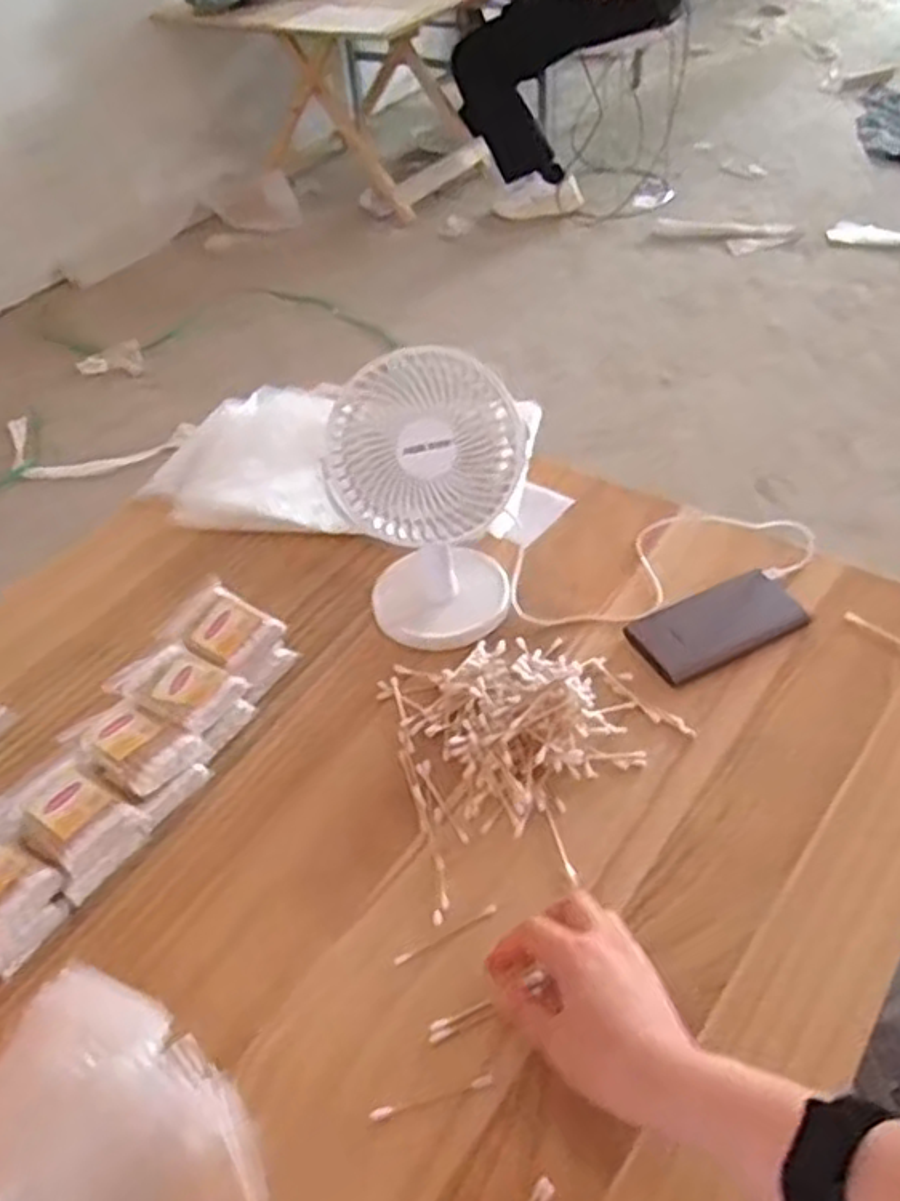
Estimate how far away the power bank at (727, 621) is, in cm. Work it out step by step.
Edge pixels: (645, 659), (788, 592)
Physical size ≈ 12.5 cm
Size in pixels = √((788 − 645)² + (659 − 592)²) = 158 px
Focal length ≈ 940 px
Depth = focal length × physical size ÷ size in pixels = 940 × 12.5 ÷ 158 = 74.4 cm
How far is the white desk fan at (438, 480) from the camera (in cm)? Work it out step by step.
Edge pixels: (426, 346), (426, 651)
Physical size ≈ 23.3 cm
Size in pixels = 651 − 346 = 305 px
Depth = focal length × physical size ÷ size in pixels = 940 × 23.3 ÷ 305 = 71.8 cm
